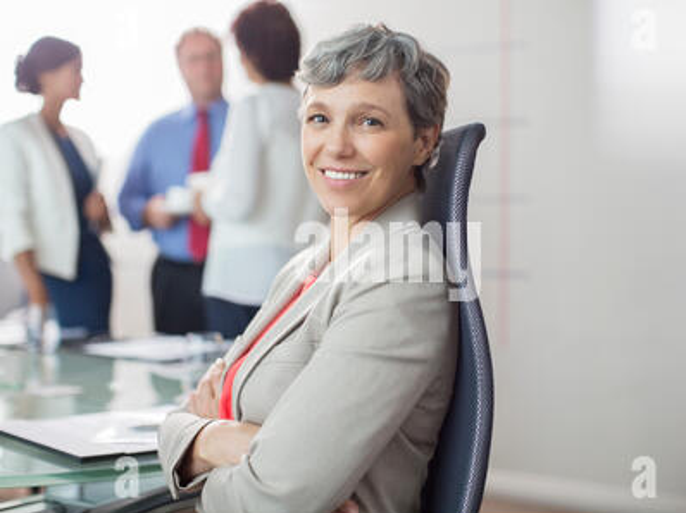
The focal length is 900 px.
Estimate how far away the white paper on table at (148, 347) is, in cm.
215.0
